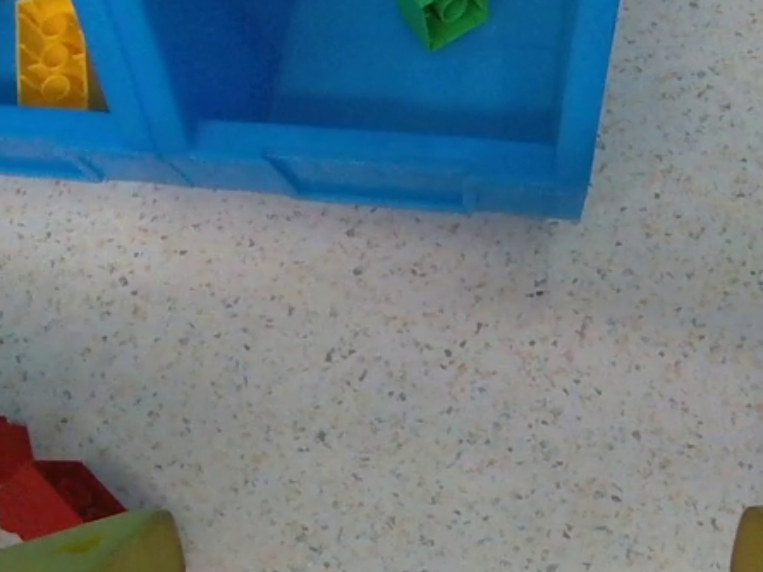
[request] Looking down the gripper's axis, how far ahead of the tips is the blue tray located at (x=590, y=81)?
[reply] about 13 centimeters
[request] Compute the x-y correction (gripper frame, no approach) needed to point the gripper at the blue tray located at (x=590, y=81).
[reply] 4 centimeters right, 4 centimeters up
